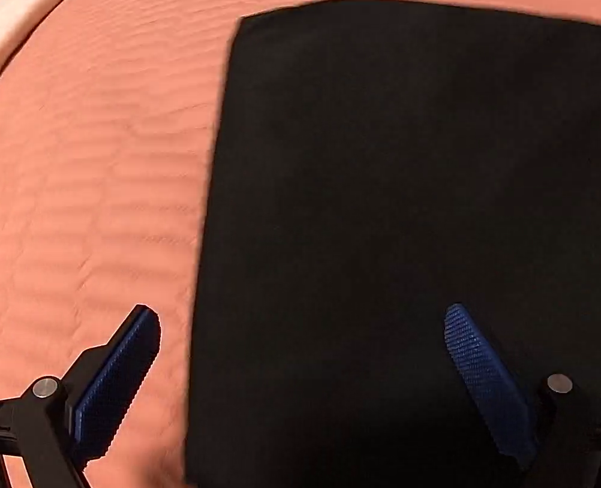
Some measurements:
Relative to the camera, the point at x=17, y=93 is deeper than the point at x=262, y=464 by 19.2 centimetres.
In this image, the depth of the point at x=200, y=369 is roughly 14.7 centimetres.
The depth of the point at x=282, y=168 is 17.5 centimetres.
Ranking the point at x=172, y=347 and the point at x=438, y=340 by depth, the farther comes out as the point at x=172, y=347.
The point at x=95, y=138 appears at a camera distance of 23.5 centimetres.
